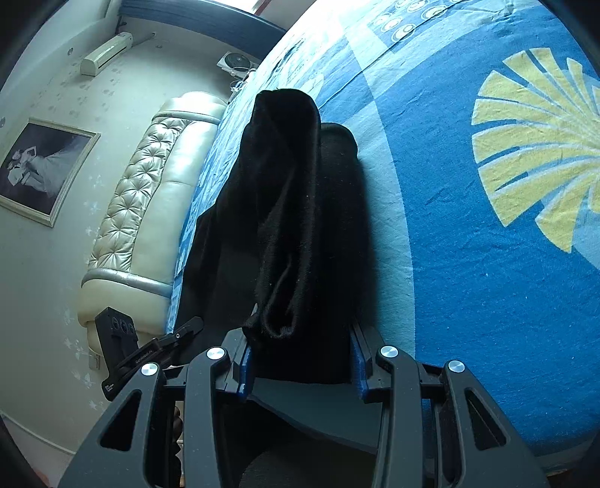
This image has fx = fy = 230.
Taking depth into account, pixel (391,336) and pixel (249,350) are 6.6 centimeters apart.
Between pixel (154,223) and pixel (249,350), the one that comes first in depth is pixel (249,350).
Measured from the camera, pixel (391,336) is 10.1 centimeters away.
